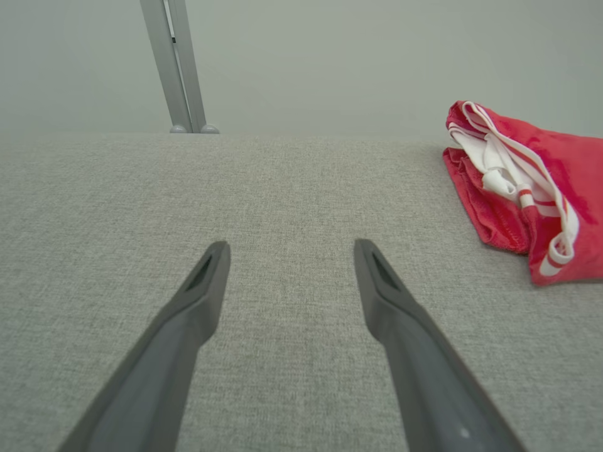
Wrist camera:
1. Relative to the camera, is point (495, 393) nearer than point (22, 245)? Yes or no?
Yes.
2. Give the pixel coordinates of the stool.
I can't find the stool in this picture.
